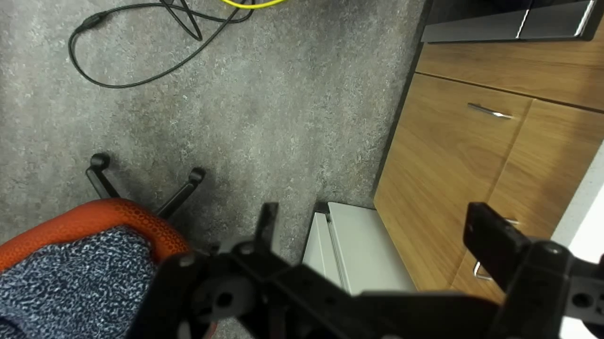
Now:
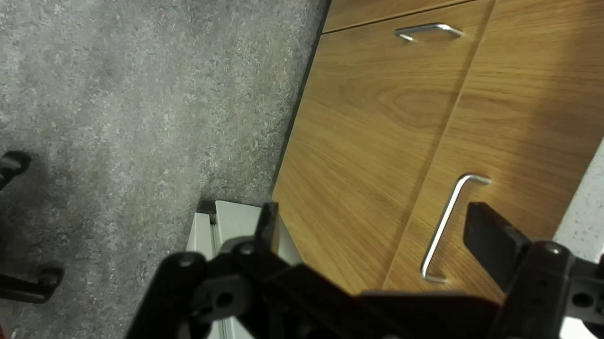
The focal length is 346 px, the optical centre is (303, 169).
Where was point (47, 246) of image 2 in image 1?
[214, 231]
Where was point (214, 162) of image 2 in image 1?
[327, 172]
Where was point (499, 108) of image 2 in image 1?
[526, 178]
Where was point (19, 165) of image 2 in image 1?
[200, 177]
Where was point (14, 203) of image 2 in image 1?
[195, 201]
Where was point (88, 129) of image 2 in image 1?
[240, 151]
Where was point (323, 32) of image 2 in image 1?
[417, 70]
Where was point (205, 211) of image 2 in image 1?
[322, 211]
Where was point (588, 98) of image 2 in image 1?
[567, 186]
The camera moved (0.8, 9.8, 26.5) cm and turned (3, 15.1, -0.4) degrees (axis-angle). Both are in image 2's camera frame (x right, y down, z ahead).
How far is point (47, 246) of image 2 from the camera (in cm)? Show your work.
Match in image 1: (214, 231)
Lens distortion: small
Without the rotation = (214, 231) rotated by (-3, -15.1, 0.4) degrees = (105, 257)
Parallax in x = 105 - 47 = 58 px
Pixels from centre = 105 - 303 = -198 px
Depth = (focal length · move right - pixels from centre · move ahead) / parallax = (346 · 0.8 - (-198) · 26.5) / 58 = (276.8 - (-5247)) / 58 = 5523.8 / 58 = 95.2 cm
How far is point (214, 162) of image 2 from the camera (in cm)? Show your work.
Match in image 1: (327, 172)
Lens distortion: small
Without the rotation = (327, 172) rotated by (-3, -15.1, 0.4) degrees = (235, 190)
Parallax in y = 190 - 162 = 28 px
Pixels from centre = 190 - 169 = 21 px
Depth = (focal length · move down - pixels from centre · move ahead) / parallax = (346 · 9.8 - 21 · 26.5) / 28 = (3390.8 - 556.5) / 28 = 2834.3 / 28 = 101.2 cm
